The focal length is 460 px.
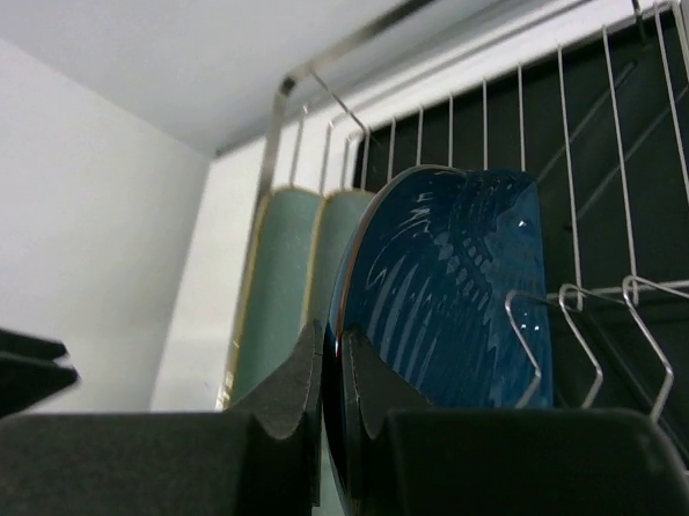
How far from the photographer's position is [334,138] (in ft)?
1.91

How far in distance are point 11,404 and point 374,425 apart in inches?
12.34

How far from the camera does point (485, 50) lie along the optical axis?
17.74 inches

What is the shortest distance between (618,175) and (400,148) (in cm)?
21.1

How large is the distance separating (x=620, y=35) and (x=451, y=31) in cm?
19.0

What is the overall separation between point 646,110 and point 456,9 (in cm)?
27.7

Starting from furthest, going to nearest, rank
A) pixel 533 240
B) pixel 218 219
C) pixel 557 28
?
pixel 218 219 → pixel 557 28 → pixel 533 240

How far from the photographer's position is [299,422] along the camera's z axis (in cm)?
7.2

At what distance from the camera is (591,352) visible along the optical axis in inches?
11.12

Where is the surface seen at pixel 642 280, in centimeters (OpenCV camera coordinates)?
(17.8, 1.3, 26.9)

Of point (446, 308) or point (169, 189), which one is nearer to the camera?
point (446, 308)

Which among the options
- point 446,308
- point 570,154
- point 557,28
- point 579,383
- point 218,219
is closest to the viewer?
point 446,308

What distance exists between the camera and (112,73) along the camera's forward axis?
2.335 feet

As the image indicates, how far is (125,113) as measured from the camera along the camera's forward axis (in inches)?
31.00

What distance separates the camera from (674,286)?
258mm

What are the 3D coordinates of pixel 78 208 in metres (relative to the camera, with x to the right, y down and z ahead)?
(-0.418, -0.077, 0.710)

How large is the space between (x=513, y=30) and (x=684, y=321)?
0.31m

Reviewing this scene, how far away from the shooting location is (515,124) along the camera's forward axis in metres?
0.39

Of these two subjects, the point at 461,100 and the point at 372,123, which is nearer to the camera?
the point at 461,100

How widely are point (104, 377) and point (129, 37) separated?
509mm

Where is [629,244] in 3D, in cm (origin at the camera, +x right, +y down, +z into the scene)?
(17.8, -0.8, 28.3)

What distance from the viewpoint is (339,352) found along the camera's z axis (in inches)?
4.77

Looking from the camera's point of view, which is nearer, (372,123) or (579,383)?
(579,383)
